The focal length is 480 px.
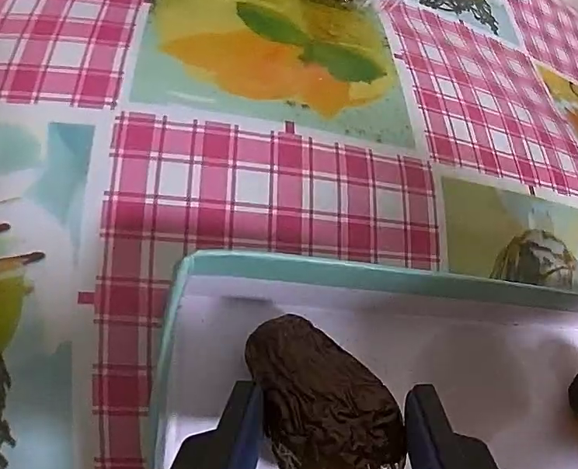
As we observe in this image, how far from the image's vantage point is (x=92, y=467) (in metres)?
0.11

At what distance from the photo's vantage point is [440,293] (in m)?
0.15

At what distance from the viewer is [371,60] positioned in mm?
204

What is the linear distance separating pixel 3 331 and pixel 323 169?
0.12 meters

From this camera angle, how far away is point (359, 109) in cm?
18.6

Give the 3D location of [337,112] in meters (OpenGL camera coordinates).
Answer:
(0.018, 0.048, -0.181)

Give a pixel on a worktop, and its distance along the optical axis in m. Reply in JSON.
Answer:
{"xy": [9, 49], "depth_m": 0.143}

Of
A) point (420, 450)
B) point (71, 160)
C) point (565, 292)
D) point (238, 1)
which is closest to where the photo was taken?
point (420, 450)

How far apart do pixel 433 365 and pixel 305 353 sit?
0.06 meters

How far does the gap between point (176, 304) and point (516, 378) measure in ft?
0.45

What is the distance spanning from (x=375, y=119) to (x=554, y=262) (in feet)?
0.35

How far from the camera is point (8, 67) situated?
0.461ft

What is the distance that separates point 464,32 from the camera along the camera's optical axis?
0.26 metres

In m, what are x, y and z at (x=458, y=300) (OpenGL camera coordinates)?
(0.058, -0.022, -0.154)

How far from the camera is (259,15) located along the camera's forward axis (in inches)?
7.57

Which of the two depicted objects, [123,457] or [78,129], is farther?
[78,129]

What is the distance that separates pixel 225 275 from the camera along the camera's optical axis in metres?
0.12

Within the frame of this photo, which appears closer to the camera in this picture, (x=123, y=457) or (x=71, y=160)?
(x=123, y=457)
